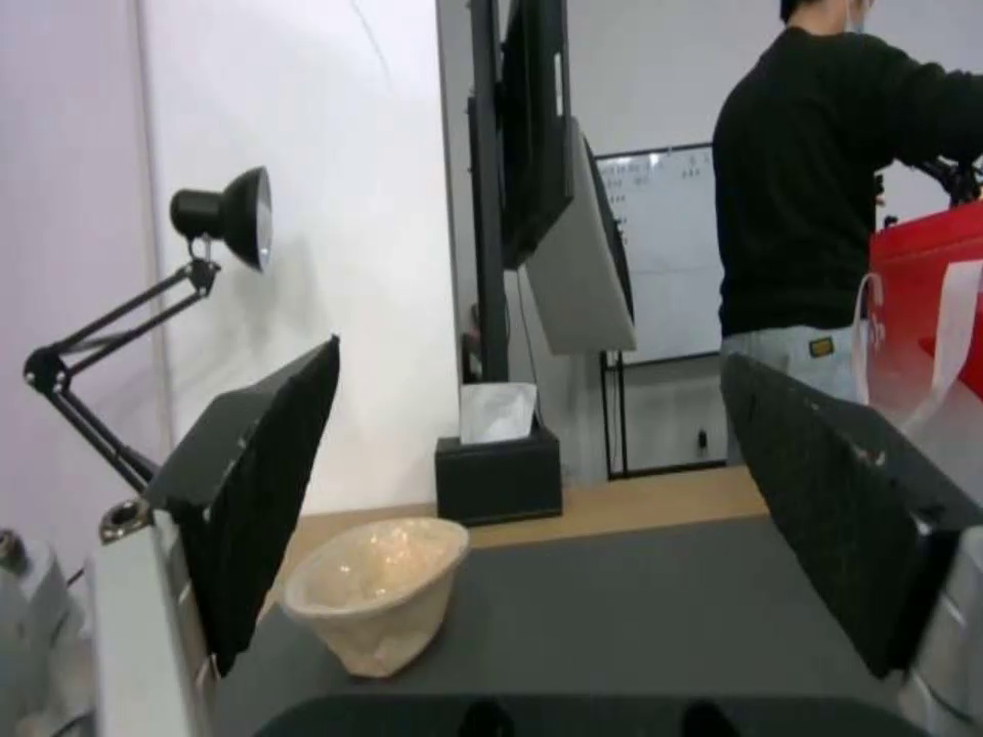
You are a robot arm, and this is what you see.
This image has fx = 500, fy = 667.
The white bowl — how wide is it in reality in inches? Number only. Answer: 7.1
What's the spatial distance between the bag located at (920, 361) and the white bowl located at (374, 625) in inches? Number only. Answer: 22.3
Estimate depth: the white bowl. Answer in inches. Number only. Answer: 16.5
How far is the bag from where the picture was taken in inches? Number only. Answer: 19.8
